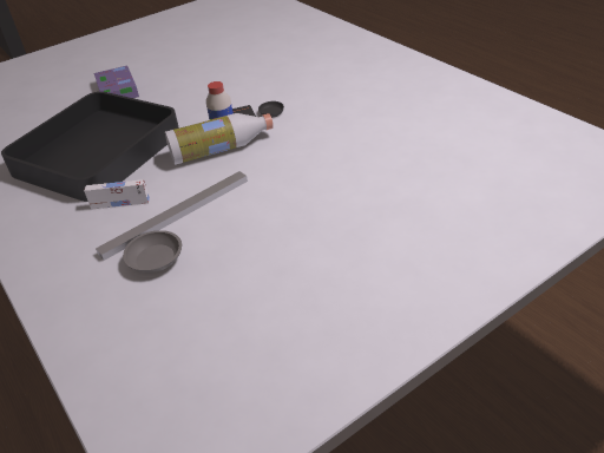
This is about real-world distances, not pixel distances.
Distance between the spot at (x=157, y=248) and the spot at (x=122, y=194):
0.15m
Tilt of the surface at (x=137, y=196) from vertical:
0 deg
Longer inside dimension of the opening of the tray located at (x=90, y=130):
0.26m
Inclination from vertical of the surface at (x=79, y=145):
90 deg
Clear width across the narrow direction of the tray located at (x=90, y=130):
0.22m
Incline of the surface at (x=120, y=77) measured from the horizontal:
0 deg
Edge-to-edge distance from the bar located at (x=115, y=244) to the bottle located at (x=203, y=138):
0.08m
